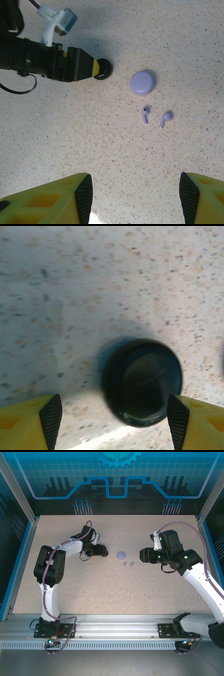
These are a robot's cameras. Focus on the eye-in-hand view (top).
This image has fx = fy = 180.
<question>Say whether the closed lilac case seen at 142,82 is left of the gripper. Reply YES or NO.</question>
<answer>NO.</answer>
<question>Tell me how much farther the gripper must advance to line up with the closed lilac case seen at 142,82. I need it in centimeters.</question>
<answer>27.5 cm.</answer>
